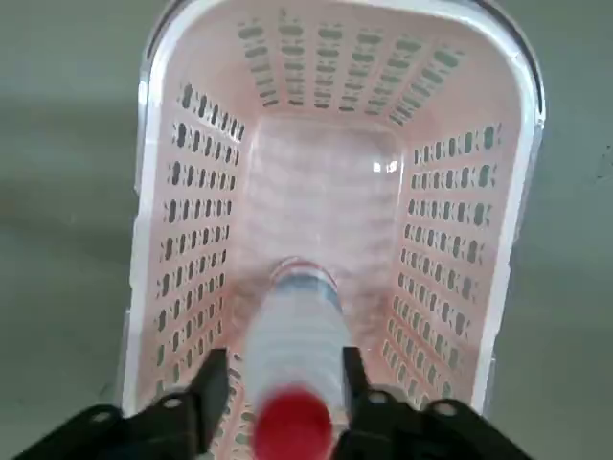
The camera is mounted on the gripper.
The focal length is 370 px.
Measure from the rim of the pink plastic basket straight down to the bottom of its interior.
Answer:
7.2 inches
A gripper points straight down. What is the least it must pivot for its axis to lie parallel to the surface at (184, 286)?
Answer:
2 deg
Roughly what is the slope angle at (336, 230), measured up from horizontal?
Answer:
1 deg
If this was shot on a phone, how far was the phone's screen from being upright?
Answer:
85 deg
